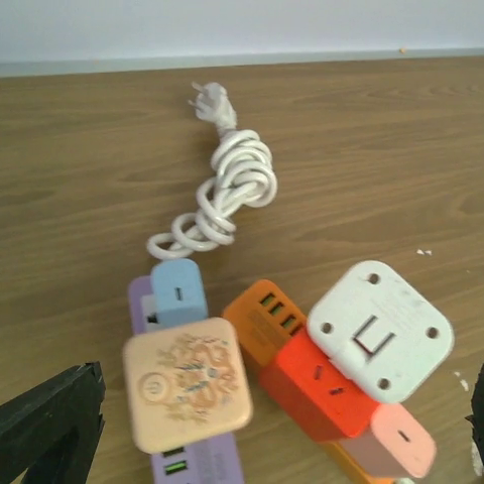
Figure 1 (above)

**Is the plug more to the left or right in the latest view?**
right

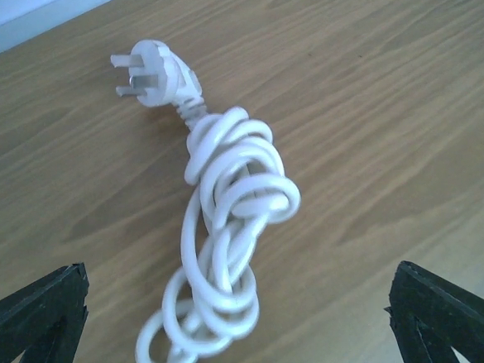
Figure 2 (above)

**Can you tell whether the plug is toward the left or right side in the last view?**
left

